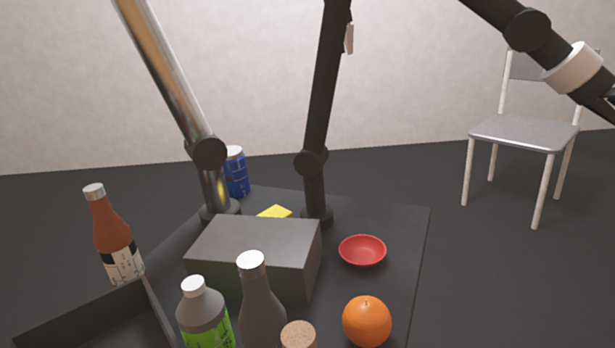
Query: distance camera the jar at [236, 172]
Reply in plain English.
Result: 95.3 centimetres from the camera.
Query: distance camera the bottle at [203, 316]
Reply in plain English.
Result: 49.1 centimetres from the camera.
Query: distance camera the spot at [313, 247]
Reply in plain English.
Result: 66.7 centimetres from the camera.
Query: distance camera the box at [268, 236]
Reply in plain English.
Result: 67.8 centimetres from the camera.
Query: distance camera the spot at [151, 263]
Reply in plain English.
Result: 77.8 centimetres from the camera.
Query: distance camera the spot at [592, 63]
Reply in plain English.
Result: 52.1 centimetres from the camera.
